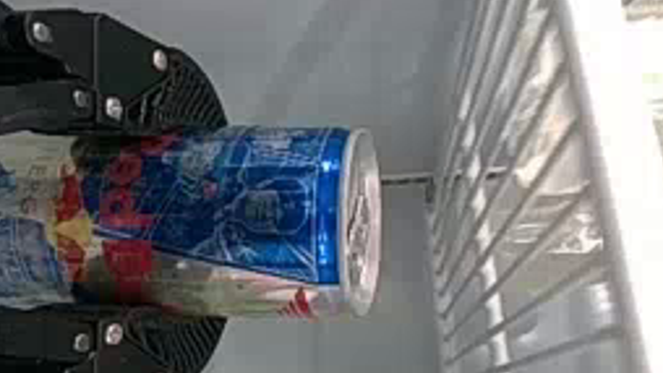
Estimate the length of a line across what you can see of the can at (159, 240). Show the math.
True size ~ 4.3 cm
Edges: (159, 139), (159, 303)
Size in the image = 303 - 139 = 164 px
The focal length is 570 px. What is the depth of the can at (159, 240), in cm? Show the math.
Depth = focal length * true size / size in the image = 570 * 4.3 / 164 = 14.9 cm
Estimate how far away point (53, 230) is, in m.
0.14
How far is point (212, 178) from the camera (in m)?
0.14
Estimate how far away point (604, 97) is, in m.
0.12
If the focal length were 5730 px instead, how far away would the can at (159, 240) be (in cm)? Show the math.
Depth = focal length * true size / size in the image = 5730 * 4.3 / 164 = 150.2 cm
